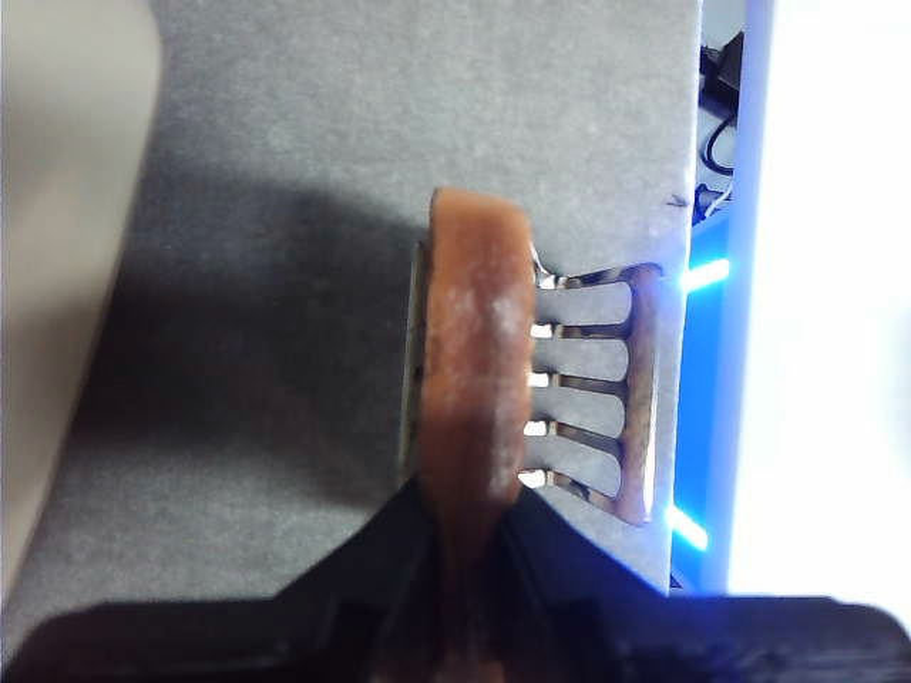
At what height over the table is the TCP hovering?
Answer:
The drop is 12.5 centimetres.
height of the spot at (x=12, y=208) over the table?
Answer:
It's 8.2 centimetres up.
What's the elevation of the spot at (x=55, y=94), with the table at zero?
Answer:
It's 7.6 centimetres up.
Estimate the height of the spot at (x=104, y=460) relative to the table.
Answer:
Its height is 0.0 centimetres.
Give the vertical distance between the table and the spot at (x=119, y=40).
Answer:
Its height is 5.0 centimetres.
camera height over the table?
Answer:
It's 24.7 centimetres up.
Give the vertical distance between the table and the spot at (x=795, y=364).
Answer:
Its height is 0.0 centimetres.
